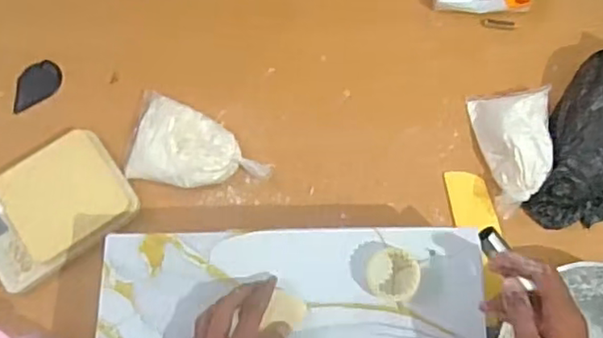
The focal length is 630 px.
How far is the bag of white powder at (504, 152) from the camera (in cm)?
78.6
